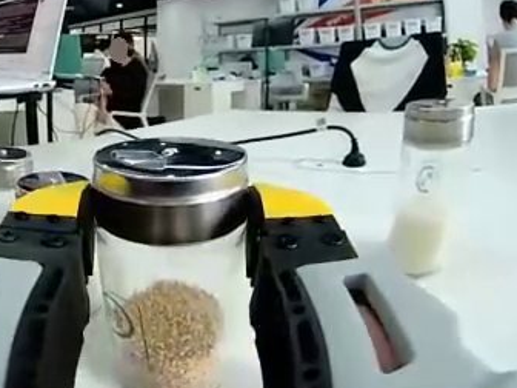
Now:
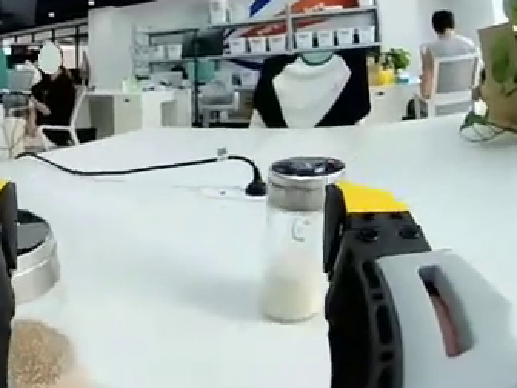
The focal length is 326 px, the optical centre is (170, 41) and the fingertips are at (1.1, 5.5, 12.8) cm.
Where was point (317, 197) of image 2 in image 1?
[454, 129]
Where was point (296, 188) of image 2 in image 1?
[433, 120]
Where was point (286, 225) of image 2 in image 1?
[414, 174]
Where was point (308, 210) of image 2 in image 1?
[443, 142]
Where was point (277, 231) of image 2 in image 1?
[410, 177]
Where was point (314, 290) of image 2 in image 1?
[439, 243]
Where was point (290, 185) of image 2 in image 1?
[427, 116]
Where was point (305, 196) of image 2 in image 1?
[442, 126]
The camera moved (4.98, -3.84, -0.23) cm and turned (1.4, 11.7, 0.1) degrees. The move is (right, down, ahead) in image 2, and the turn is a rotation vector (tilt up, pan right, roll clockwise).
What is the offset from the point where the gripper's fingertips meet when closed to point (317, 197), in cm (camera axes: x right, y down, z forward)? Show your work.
Same point in image 1: (454, 129)
Lens distortion: large, but it mostly cancels out here
Without the rotation = (454, 129) rotated by (-1.4, -11.7, -0.1) degrees = (355, 125)
Disparity in y = 125 - 197 = -72 px
Pixels from centre = 125 - 41 = 84 px
Depth = (focal length × move down - pixels from centre × move ahead) / disparity = (326 × (-3.84) - 84 × (-0.23)) / (-72) = (-1251.84 - (-19.32)) / (-72) = -1232.52 / (-72) = 17.1 cm
Right of the camera ≈ 9.2 cm
Down from the camera ≈ 9.8 cm
From the fingertips = (right, down, depth) - fingertips = (9.2, 9.8, 17.1) - (1.1, 5.5, 12.8) = (8.1, 4.3, 4.3) cm
Between the fingers? no
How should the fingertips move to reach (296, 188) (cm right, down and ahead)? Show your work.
Same point in image 1: (433, 120)
Lens distortion: large, but it mostly cancels out here
Without the rotation = (433, 120) rotated by (-1.4, -11.7, -0.1) degrees = (339, 118)
Disparity in y = 118 - 188 = -70 px
Pixels from centre = 118 - 41 = 77 px
Depth = (focal length × move down - pixels from centre × move ahead) / disparity = (326 × (-3.84) - 77 × (-0.23)) / (-70) = (-1251.84 - (-17.71)) / (-70) = -1234.13 / (-70) = 17.6 cm
Right of the camera ≈ 7.8 cm
Down from the camera ≈ 9.1 cm
From the fingertips = (right, down, depth) - fingertips = (7.8, 9.1, 17.6) - (1.1, 5.5, 12.8) = (6.7, 3.6, 4.8) cm
Between the fingers? no
